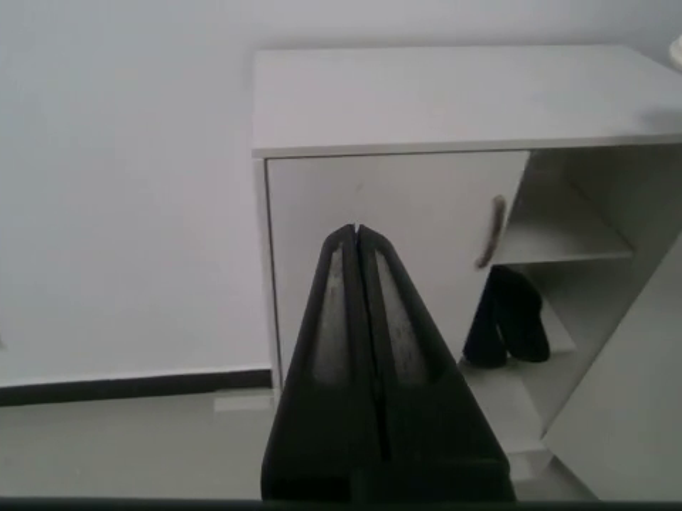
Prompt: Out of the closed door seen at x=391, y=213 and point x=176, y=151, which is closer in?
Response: The closed door seen at x=391, y=213.

